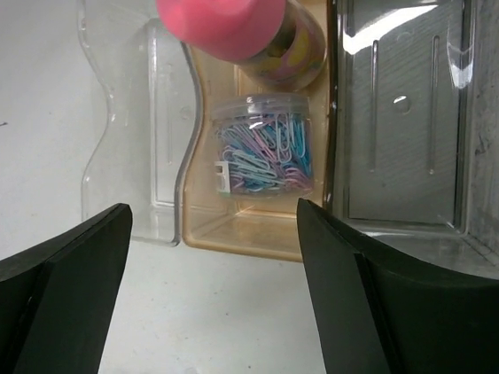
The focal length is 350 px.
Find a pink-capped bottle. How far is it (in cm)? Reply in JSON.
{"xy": [225, 2], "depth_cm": 11.3}
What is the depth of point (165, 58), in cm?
27.1
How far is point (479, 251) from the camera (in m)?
0.177
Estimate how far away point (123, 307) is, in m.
0.305
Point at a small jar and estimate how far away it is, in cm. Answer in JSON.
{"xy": [262, 130], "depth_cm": 19.1}
